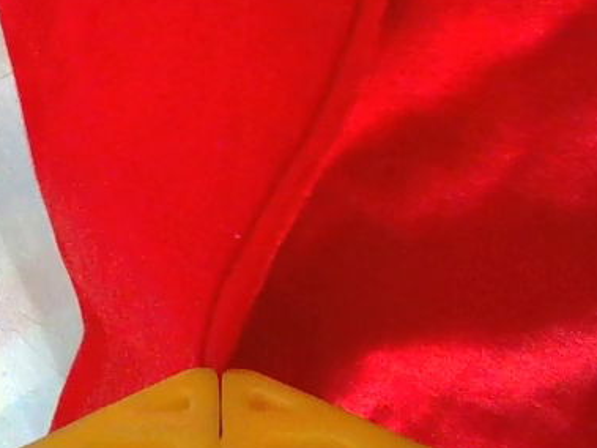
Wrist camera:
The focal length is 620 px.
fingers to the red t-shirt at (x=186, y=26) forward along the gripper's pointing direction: 5 cm.
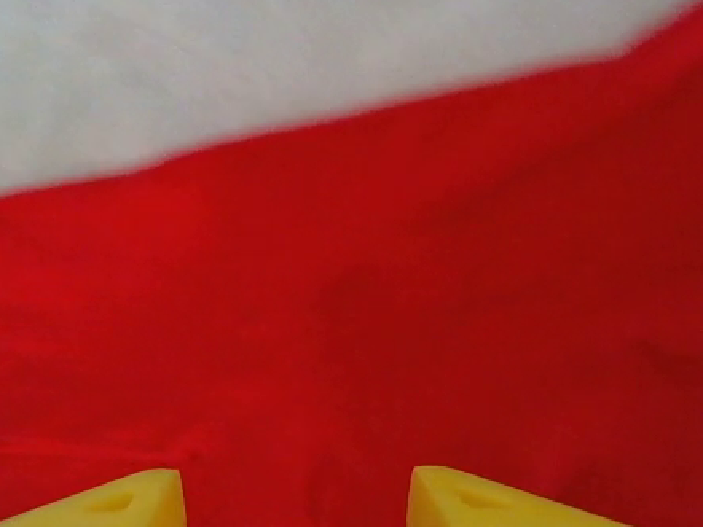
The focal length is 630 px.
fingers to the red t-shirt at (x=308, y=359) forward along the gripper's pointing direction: 10 cm.
